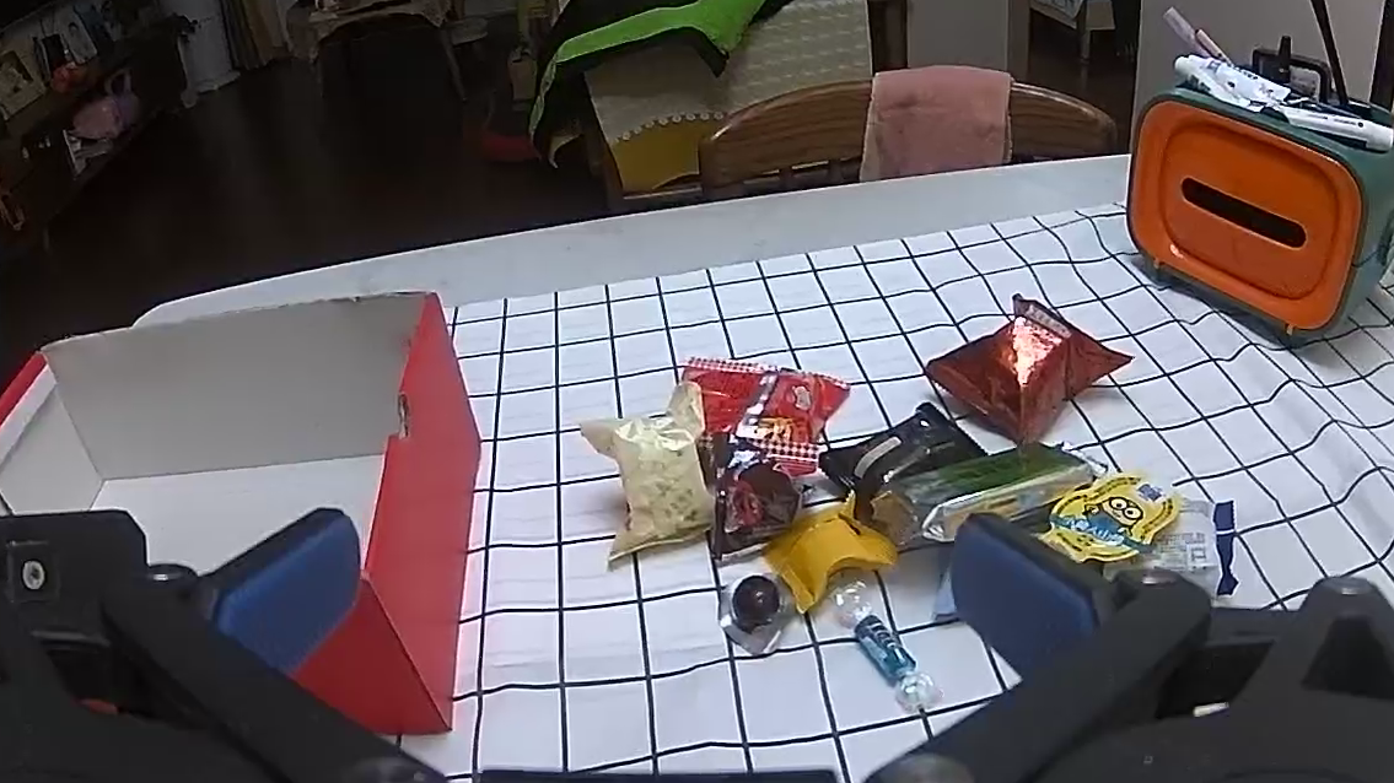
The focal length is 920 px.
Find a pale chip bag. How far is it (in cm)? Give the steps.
Pixel: (662, 484)
Endpoints: (642, 416), (671, 545)
Apparent size = √((671 - 642)² + (545 - 416)²) = 132 px
Physical size ≈ 6.6 cm
Distance from the camera = focal length · physical size / apparent size = 920 · 6.6 / 132 = 46.0 cm
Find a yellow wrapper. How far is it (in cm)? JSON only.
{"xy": [834, 551], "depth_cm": 40.7}
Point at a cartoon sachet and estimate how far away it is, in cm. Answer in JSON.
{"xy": [1110, 514], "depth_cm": 39.5}
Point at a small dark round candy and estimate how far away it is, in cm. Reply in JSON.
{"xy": [757, 603], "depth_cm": 40.5}
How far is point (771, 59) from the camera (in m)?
2.059
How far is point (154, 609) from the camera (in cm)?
7.6
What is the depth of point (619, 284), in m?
0.687
